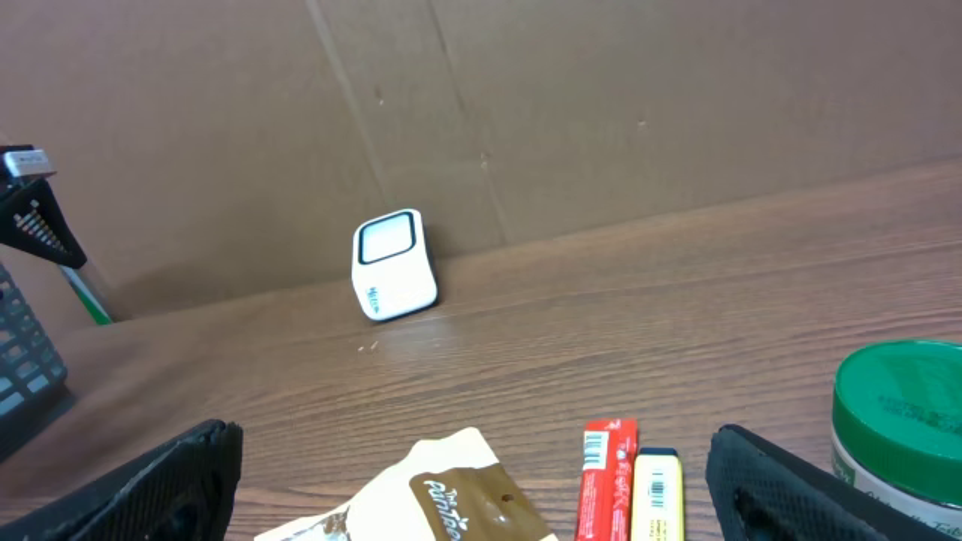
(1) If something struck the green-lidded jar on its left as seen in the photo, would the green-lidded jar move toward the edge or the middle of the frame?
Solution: the edge
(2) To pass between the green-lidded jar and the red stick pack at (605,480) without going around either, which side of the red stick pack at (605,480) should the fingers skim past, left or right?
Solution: right
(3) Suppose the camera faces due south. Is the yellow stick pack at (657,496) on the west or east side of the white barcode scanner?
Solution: west
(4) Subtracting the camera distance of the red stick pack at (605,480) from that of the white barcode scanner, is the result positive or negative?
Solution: positive
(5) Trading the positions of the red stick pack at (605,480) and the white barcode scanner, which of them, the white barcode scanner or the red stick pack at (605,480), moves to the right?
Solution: the white barcode scanner
